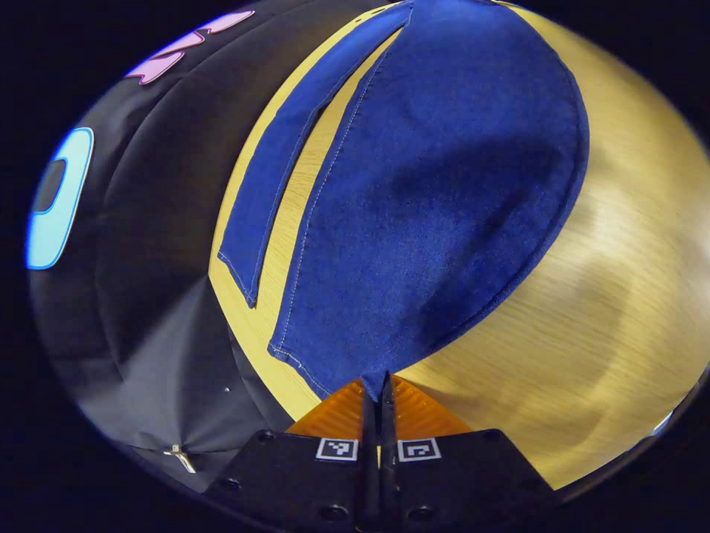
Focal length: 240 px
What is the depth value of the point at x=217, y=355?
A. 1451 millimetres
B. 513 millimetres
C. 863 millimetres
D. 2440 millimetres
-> B
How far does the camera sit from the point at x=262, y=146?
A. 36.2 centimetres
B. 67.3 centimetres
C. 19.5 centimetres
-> A
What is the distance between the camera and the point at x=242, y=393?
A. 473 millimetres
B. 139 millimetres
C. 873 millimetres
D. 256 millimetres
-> A
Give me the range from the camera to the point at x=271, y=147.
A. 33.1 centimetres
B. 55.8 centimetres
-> A
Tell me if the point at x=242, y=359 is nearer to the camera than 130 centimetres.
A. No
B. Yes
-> B
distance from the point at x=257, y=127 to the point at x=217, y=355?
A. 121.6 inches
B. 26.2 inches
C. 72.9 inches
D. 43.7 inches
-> B
